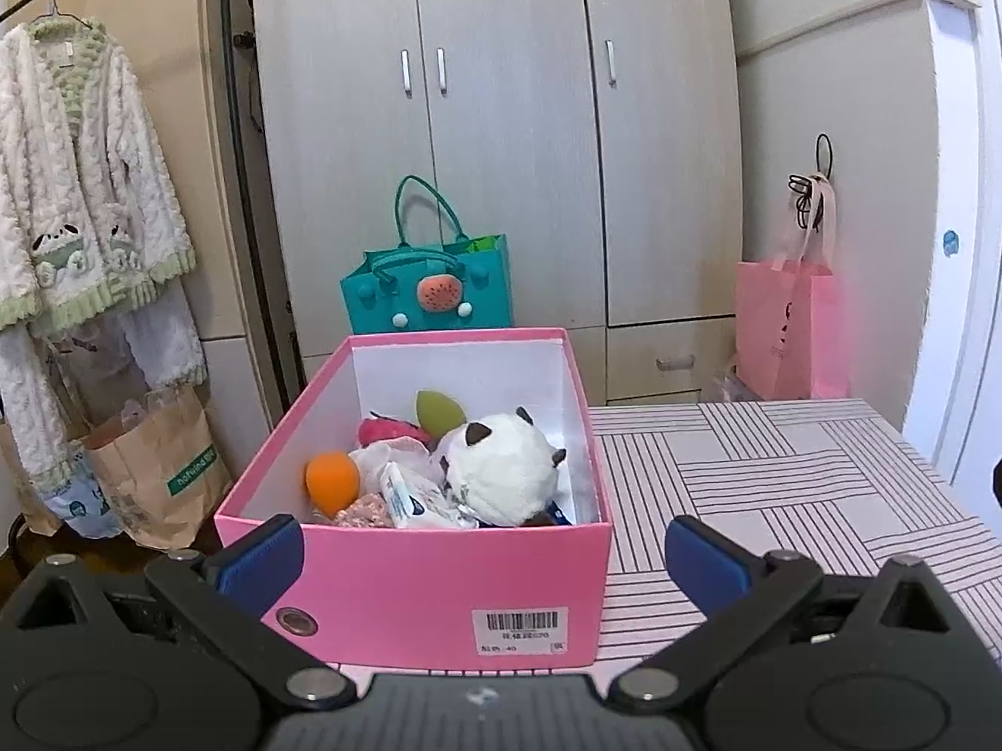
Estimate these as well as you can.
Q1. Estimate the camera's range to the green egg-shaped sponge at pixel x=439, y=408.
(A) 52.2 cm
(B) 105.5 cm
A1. (A) 52.2 cm

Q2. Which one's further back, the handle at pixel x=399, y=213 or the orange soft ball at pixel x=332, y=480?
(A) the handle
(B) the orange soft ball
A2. (A) the handle

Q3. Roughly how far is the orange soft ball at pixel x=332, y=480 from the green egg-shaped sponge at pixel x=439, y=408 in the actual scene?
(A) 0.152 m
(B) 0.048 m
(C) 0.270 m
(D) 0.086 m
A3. (A) 0.152 m

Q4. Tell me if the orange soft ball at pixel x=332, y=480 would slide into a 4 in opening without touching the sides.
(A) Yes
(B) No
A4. (A) Yes

